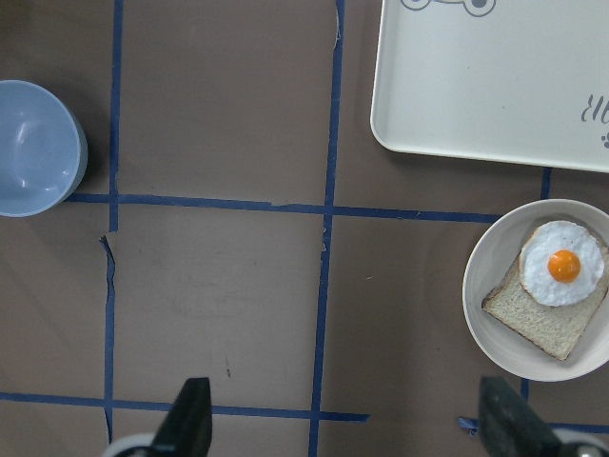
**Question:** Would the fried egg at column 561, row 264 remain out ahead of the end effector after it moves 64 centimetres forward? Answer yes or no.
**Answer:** no

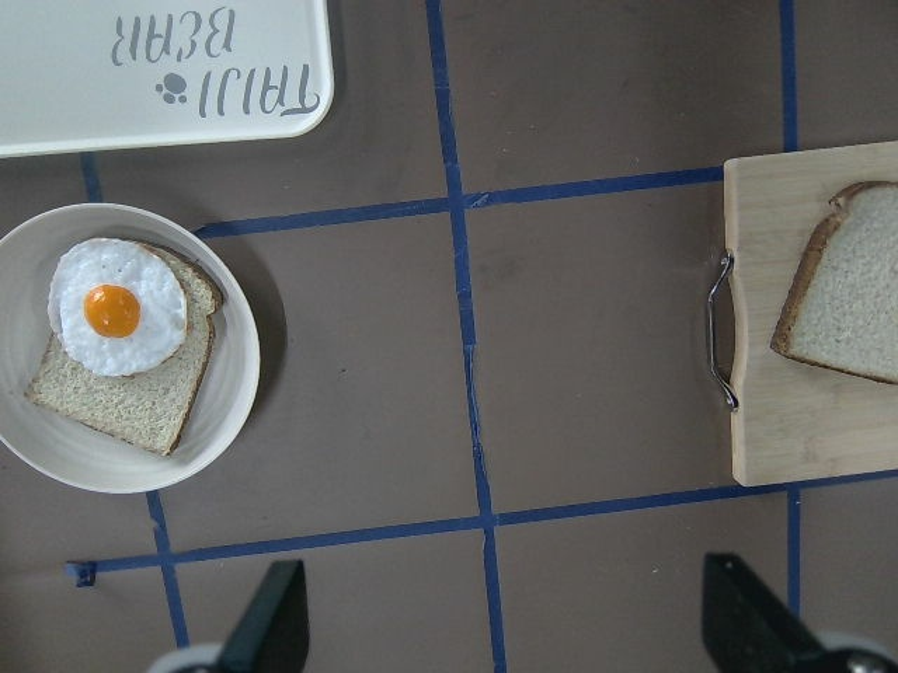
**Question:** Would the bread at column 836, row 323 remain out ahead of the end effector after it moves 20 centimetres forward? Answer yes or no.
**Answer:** yes

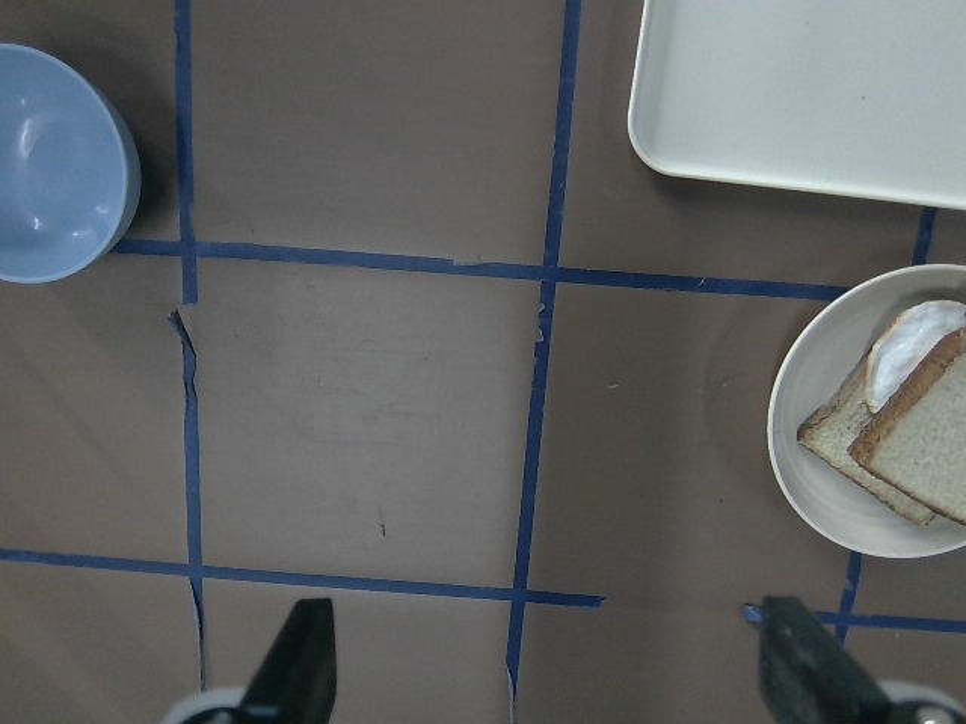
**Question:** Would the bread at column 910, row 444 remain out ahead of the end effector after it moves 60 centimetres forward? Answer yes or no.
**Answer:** no

